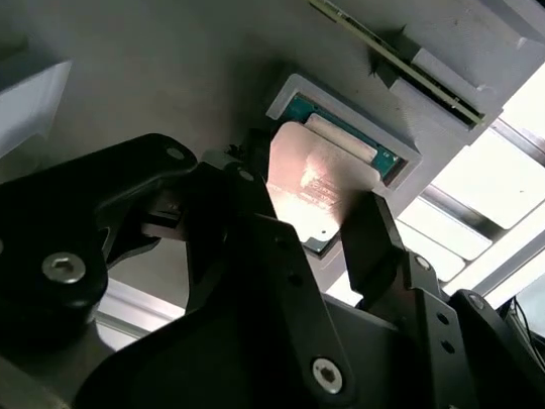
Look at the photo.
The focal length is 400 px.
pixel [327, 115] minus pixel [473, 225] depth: -47 millimeters
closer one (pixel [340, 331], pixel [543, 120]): Pixel [340, 331]
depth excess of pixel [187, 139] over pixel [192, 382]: 98 millimeters
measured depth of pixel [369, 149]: 142 millimeters
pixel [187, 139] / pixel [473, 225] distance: 136 millimeters
